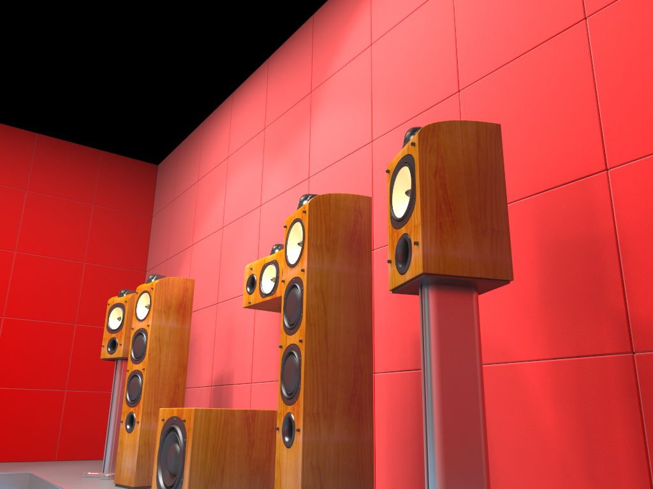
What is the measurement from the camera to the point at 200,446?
6.60 feet

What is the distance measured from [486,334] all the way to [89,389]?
356 centimetres

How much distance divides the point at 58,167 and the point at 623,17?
4262 millimetres

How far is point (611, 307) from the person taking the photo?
1481 millimetres

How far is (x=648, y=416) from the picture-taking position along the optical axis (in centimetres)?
136

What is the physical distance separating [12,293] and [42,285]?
0.69ft

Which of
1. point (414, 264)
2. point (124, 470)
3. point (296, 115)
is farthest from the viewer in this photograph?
point (296, 115)

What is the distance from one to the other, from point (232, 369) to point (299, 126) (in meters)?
1.40

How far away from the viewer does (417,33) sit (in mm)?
2367

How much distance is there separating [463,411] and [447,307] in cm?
23

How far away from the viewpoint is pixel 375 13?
265cm

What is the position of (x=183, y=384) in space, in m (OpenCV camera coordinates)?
(-0.73, 0.72, 2.90)

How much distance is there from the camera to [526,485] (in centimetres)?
158

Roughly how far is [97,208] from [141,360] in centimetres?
231

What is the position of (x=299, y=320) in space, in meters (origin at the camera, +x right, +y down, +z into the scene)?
(-0.08, 0.23, 1.71)

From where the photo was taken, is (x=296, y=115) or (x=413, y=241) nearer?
(x=413, y=241)

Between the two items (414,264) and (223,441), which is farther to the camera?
(223,441)

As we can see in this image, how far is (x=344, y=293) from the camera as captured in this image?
1745mm

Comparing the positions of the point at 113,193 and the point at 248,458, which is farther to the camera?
the point at 113,193

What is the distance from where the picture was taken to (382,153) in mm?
2410

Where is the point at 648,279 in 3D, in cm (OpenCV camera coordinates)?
(81, 9, 142)

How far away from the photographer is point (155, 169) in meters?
5.10

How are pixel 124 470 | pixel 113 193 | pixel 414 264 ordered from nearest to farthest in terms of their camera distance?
pixel 414 264 < pixel 124 470 < pixel 113 193
